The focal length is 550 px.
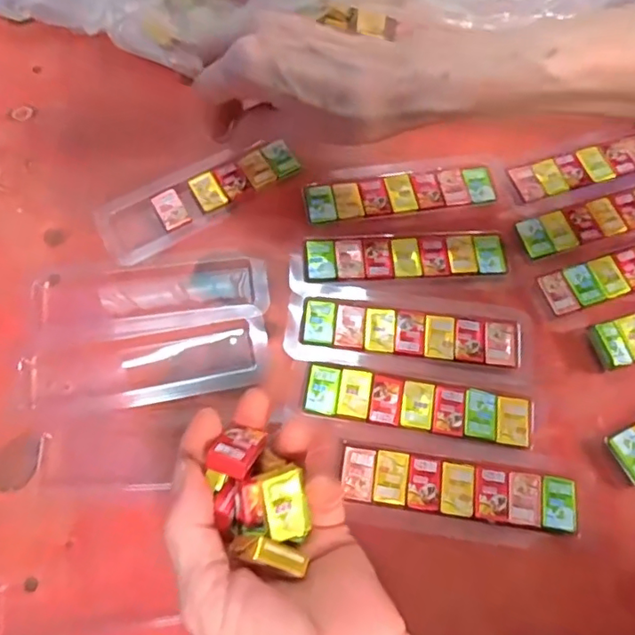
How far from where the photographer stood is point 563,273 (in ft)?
1.07

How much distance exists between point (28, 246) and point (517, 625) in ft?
1.10

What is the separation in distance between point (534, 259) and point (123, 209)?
0.25 meters

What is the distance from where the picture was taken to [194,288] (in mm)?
318

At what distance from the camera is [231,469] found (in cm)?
21.1

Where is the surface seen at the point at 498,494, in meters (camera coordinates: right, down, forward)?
(0.092, 0.090, 0.277)

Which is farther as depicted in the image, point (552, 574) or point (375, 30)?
point (375, 30)

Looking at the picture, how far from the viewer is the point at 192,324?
1.016 feet

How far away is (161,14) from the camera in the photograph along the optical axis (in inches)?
14.95

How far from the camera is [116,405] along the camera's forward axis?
292mm

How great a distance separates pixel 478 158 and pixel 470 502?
216 millimetres

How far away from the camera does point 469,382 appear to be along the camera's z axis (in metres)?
0.30

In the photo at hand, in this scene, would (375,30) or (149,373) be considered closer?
(149,373)

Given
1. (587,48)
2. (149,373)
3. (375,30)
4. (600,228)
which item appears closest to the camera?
(587,48)

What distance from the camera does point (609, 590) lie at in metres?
0.27

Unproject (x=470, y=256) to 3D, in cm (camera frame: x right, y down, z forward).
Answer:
(9.2, -3.7, 32.8)

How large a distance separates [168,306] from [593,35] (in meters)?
0.25

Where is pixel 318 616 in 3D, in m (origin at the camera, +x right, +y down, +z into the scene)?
(0.000, 0.104, 0.189)

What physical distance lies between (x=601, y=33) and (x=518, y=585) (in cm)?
26.6

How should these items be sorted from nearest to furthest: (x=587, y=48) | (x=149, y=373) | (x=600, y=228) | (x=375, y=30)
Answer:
(x=587, y=48) < (x=149, y=373) < (x=600, y=228) < (x=375, y=30)

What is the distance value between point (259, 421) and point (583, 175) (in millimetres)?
270

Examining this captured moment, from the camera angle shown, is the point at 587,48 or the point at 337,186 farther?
the point at 337,186

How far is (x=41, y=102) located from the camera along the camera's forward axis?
1.210ft
